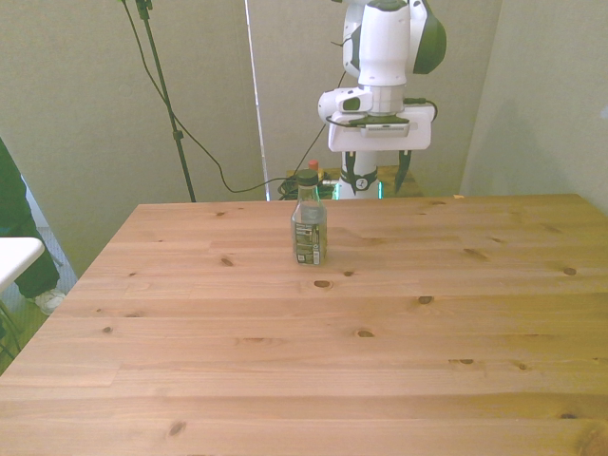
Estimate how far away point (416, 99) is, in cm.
69.0
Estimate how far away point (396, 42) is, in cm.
61.3
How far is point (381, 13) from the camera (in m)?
0.599
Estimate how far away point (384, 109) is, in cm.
66.3
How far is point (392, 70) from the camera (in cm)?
63.6
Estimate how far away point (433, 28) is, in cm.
67.9
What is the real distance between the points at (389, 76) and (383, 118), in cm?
7.3
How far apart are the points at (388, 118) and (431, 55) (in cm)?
14.5
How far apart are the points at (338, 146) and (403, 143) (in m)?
0.123
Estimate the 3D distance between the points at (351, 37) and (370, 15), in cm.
8.1
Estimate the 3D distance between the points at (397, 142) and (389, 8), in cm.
22.5
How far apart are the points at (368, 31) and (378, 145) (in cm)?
19.8
